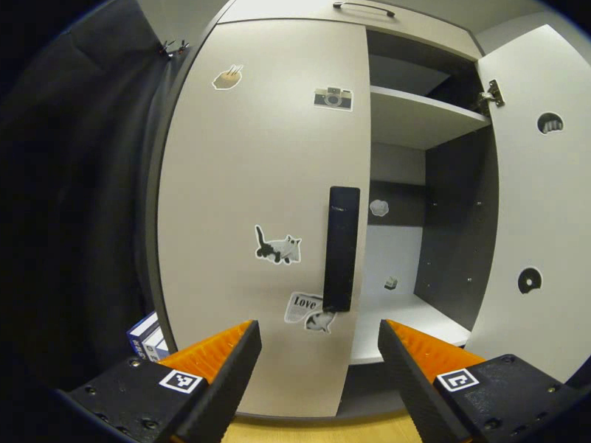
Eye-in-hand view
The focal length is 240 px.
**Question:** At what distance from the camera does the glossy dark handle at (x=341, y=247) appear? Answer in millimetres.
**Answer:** About 222 millimetres.

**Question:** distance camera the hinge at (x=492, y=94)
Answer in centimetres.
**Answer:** The hinge at (x=492, y=94) sits about 22.8 centimetres away.

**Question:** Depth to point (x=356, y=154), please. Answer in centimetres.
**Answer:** Close to 25.0 centimetres.

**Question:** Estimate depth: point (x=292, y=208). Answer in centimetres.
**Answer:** Depth: 25.3 centimetres.

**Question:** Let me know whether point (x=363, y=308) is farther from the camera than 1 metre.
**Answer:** No.

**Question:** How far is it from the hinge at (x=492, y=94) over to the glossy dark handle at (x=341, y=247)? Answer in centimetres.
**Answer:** Looks like 38.3 centimetres.

